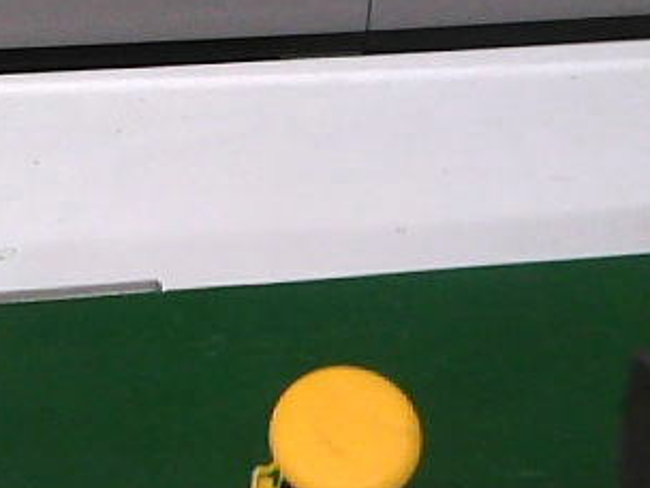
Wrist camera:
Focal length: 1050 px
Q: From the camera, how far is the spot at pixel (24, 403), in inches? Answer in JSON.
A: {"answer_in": 13.7}
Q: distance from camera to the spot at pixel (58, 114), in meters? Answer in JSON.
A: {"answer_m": 0.519}
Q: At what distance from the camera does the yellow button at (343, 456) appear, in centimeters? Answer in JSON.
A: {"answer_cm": 27.0}
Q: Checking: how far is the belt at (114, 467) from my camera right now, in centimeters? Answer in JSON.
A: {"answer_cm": 33.6}
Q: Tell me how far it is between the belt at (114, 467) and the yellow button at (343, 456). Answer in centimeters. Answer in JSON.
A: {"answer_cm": 9.9}
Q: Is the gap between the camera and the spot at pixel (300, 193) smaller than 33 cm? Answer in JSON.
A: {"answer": false}
